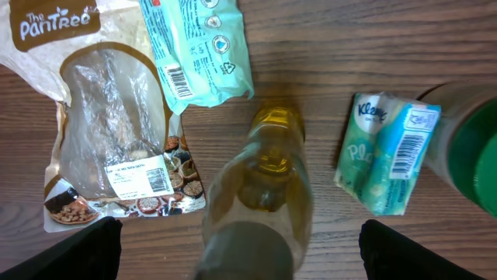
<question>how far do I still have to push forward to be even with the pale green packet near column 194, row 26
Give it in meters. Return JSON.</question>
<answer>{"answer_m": 0.123}</answer>
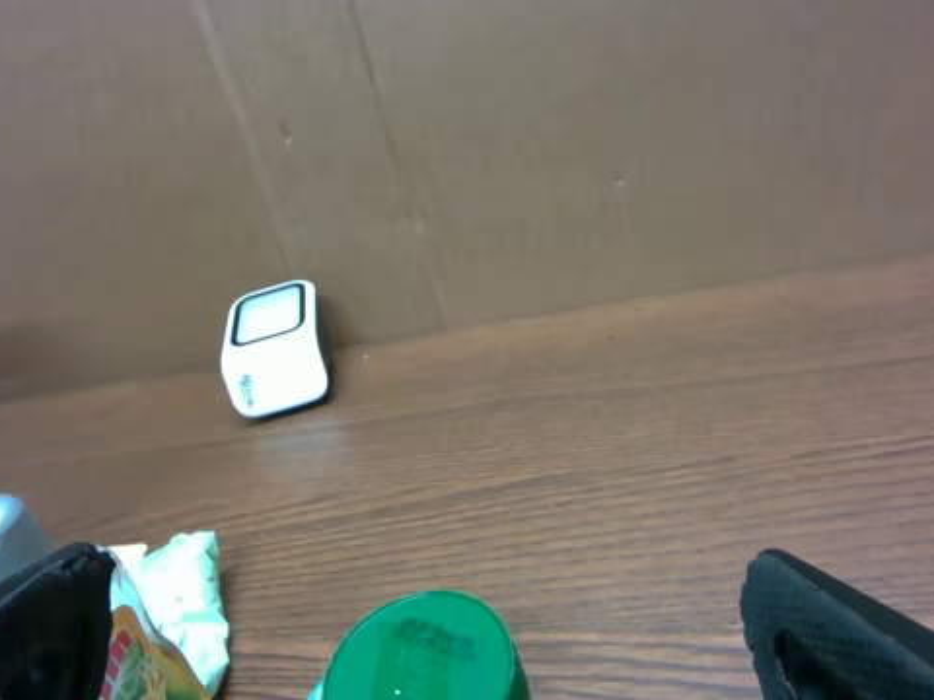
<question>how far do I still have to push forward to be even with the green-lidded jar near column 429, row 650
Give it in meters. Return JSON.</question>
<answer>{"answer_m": 0.077}</answer>
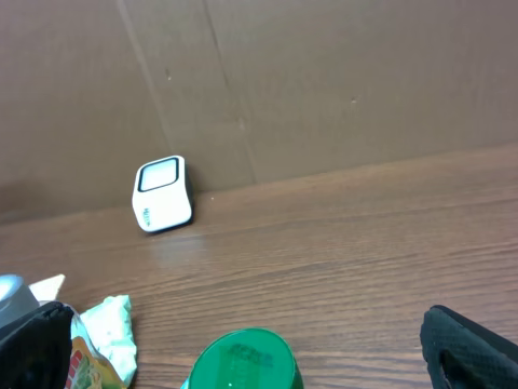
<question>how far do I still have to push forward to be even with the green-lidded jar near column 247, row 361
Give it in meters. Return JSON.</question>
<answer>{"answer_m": 0.077}</answer>
